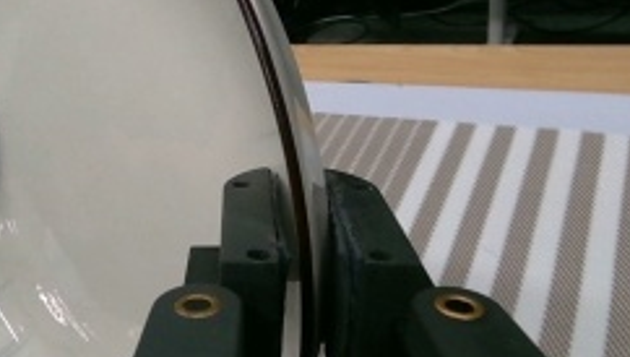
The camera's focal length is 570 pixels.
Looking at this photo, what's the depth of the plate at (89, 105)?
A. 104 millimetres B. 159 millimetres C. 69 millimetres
B. 159 millimetres
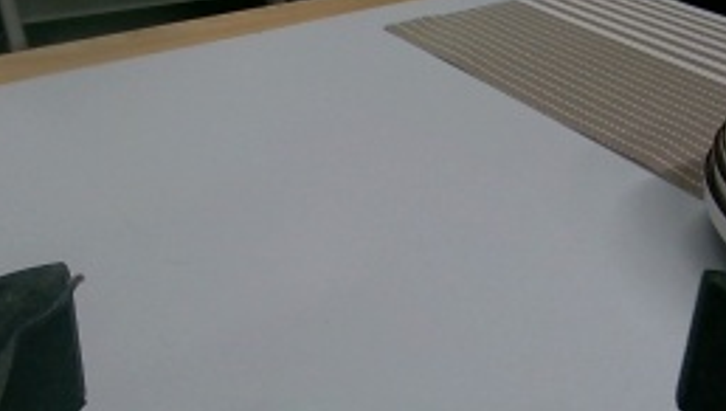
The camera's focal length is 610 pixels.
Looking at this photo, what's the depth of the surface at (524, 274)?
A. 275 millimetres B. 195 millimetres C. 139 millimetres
A. 275 millimetres
